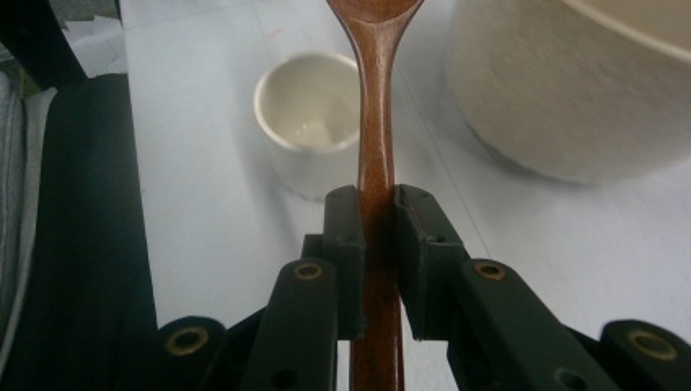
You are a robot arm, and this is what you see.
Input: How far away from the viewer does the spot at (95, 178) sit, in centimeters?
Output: approx. 31 centimeters
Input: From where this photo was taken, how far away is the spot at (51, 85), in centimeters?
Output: approx. 45 centimeters
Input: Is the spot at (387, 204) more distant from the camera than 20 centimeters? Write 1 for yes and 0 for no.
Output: 0
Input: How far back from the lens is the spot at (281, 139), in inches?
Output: approx. 7 inches
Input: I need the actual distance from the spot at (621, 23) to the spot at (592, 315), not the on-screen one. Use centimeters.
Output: approx. 17 centimeters
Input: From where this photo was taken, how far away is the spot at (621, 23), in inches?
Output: approx. 5 inches
